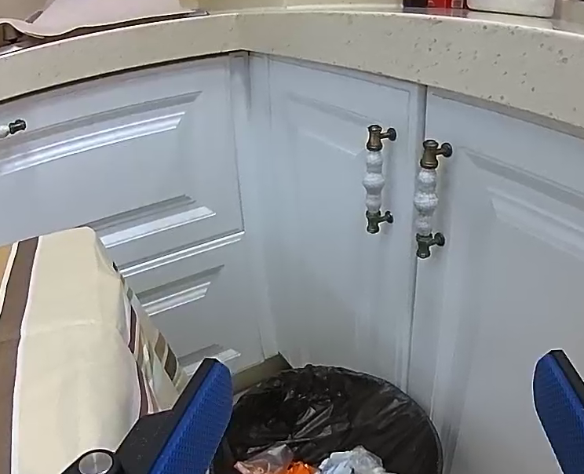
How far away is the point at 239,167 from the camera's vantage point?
814 mm

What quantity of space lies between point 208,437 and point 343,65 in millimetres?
443

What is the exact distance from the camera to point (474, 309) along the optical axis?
1.447 ft

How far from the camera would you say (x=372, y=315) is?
24.40 inches

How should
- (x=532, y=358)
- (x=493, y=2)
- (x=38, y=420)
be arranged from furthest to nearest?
(x=493, y=2), (x=532, y=358), (x=38, y=420)

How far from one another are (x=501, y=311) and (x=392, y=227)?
0.159m

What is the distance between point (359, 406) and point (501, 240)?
0.326m

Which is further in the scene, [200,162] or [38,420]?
[200,162]

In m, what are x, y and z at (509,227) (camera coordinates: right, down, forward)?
(0.181, -0.008, 0.375)

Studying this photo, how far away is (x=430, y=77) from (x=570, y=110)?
0.436ft

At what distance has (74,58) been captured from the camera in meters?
0.588

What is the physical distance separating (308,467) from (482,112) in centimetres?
45.5

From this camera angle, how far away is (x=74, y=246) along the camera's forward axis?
51.3cm

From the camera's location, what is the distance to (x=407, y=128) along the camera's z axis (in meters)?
0.448

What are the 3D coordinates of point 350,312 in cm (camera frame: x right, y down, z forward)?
(8.2, 10.7, 67.4)

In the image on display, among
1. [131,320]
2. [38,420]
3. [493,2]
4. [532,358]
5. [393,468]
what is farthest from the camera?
[493,2]

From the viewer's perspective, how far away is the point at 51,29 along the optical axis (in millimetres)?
615

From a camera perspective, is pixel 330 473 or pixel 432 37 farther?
pixel 330 473

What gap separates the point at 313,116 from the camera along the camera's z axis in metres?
0.610

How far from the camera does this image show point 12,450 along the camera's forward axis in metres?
0.261

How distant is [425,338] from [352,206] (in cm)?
18.1

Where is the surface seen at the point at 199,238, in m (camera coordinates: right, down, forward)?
(-0.162, 0.003, 0.834)

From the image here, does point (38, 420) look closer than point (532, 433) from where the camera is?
Yes
